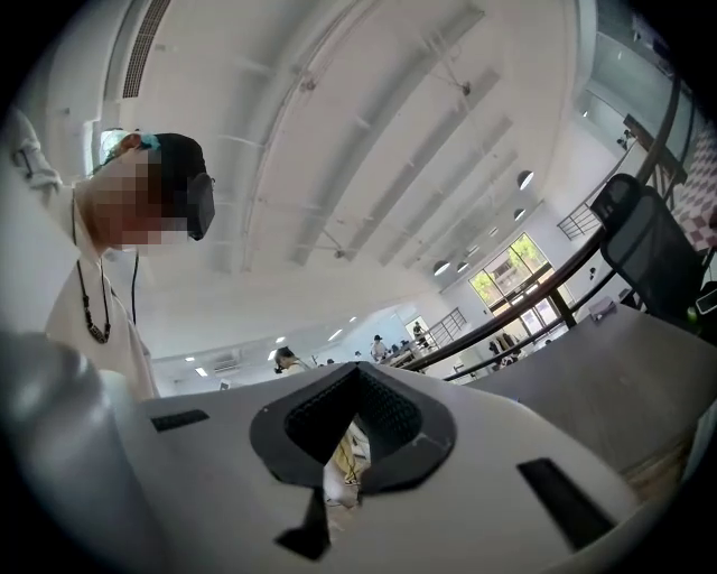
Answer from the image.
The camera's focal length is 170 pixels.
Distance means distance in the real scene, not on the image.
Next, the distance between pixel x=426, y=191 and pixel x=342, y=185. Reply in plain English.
The distance from pixel x=426, y=191 to pixel x=342, y=185 is 2.38 metres.
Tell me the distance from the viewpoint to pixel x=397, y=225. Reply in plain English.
From the lens, pixel x=397, y=225 is about 4.43 metres away.
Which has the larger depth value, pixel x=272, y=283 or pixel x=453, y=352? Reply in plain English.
In terms of distance to the camera, between pixel x=272, y=283 and pixel x=453, y=352 the larger belongs to pixel x=272, y=283.
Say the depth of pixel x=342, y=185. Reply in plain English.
Relative to the camera, pixel x=342, y=185 sits at a depth of 2.53 metres.
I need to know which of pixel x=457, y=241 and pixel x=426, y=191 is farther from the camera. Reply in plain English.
Of pixel x=457, y=241 and pixel x=426, y=191, the one farther from the camera is pixel x=457, y=241.
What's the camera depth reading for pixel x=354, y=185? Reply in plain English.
Pixel x=354, y=185 appears at a camera distance of 2.83 metres.
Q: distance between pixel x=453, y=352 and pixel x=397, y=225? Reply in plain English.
The straight-line distance between pixel x=453, y=352 and pixel x=397, y=225 is 3.93 metres.
